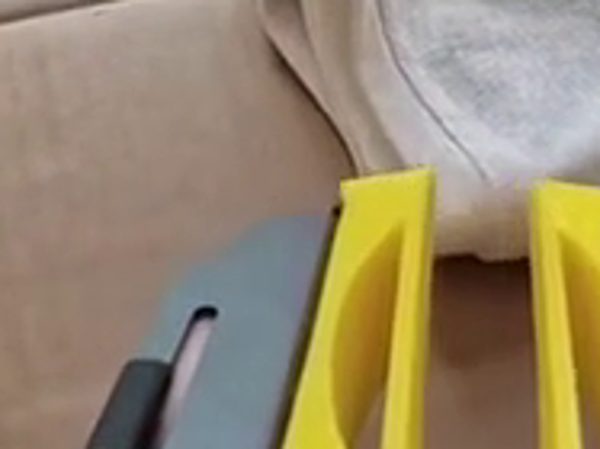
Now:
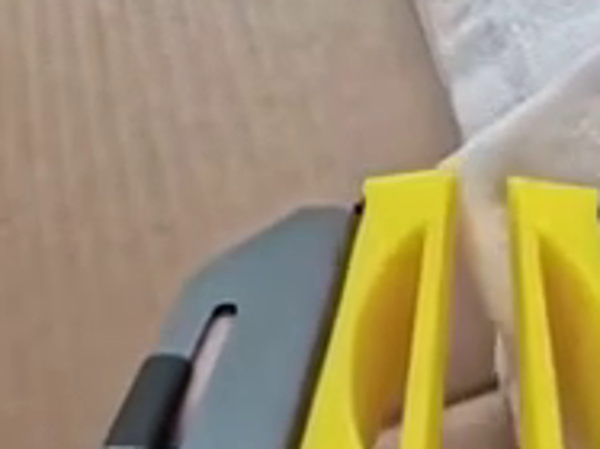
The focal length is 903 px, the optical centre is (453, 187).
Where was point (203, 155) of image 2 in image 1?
out of view
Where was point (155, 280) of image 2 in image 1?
out of view
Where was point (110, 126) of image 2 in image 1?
out of view
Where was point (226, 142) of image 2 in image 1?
out of view
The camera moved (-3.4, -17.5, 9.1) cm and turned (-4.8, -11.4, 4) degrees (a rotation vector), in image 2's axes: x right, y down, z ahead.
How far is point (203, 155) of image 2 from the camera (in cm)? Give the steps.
In image 1: out of view, so can't triangulate
Estimated depth ≈ 31.8 cm
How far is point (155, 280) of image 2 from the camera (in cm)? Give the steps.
In image 1: out of view, so can't triangulate
Estimated depth ≈ 29.3 cm
